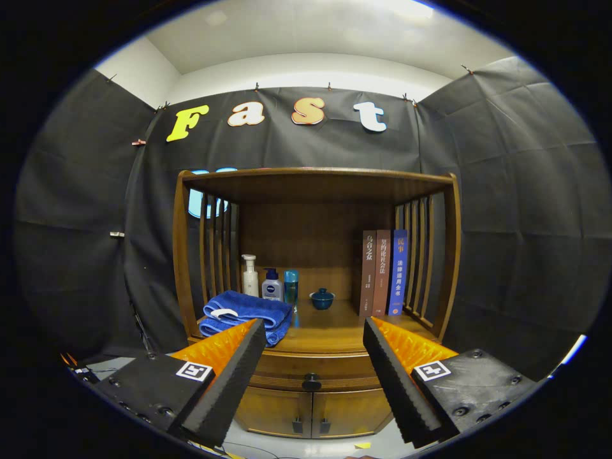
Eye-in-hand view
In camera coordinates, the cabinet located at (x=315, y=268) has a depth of 675 mm.
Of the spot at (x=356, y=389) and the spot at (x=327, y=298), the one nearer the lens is the spot at (x=356, y=389).
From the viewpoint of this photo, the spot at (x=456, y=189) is 324 mm away.
